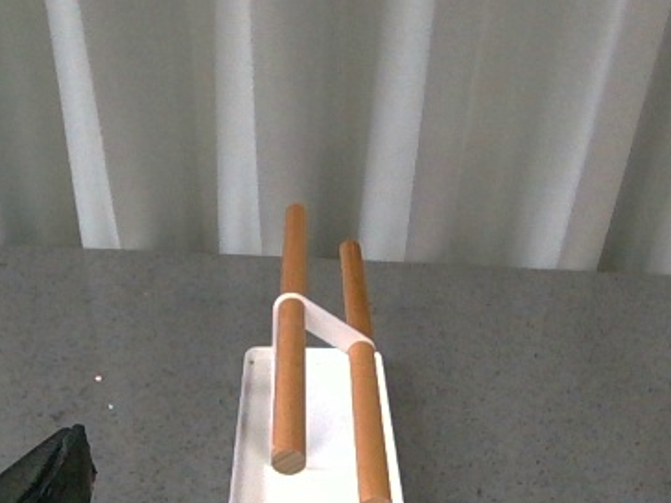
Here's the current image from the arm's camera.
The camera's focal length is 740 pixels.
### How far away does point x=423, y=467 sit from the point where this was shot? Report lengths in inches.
19.0

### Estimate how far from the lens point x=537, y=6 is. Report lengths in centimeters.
64.1

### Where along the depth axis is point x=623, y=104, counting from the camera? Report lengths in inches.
25.7

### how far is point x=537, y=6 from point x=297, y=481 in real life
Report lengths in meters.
0.442

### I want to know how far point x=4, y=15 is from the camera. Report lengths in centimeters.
65.1

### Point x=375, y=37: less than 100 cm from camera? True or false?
true

